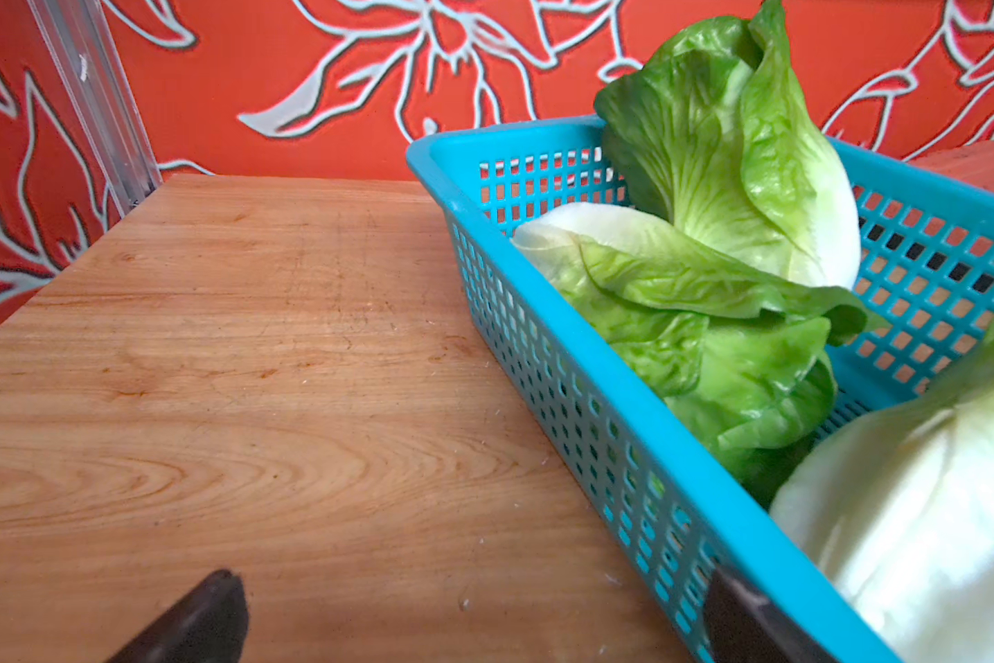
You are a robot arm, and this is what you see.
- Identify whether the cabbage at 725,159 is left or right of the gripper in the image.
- right
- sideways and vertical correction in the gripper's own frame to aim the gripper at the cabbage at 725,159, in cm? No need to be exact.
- right by 13 centimeters and up by 5 centimeters
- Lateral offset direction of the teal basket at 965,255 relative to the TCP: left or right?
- right
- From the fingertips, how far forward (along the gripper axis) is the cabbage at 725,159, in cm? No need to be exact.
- around 18 centimeters
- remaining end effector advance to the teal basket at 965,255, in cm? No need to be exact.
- around 16 centimeters
